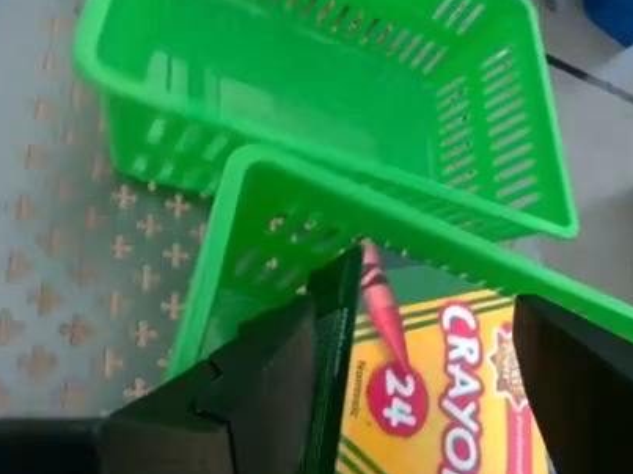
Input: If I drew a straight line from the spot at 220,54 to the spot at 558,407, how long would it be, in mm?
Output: 172 millimeters
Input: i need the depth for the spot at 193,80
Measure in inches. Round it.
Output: 7 inches
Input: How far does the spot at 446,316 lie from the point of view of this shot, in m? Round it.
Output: 0.12 meters
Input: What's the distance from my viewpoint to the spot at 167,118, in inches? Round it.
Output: 5 inches
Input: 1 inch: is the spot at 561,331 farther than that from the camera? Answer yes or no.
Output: yes
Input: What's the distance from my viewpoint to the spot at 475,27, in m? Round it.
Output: 0.22 meters
